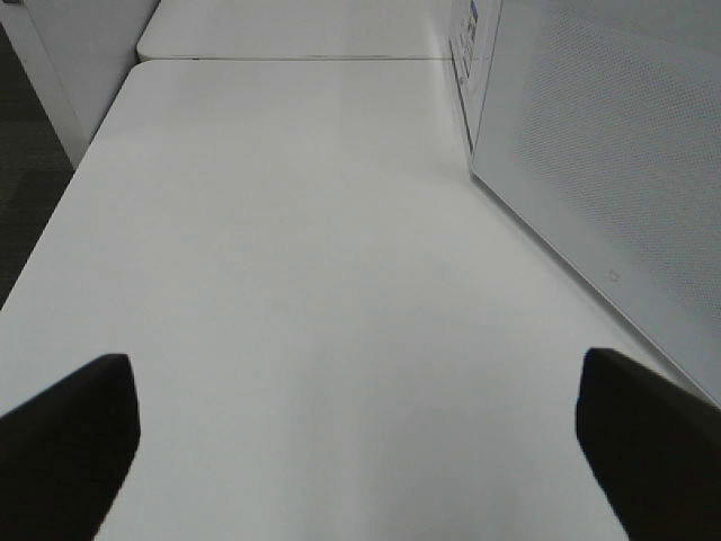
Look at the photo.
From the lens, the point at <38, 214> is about 60.6 inches away.
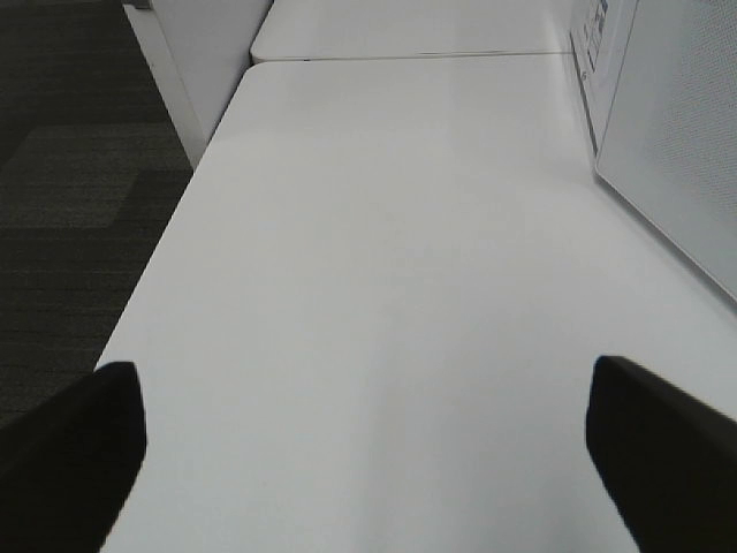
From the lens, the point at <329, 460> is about 13.2 inches away.
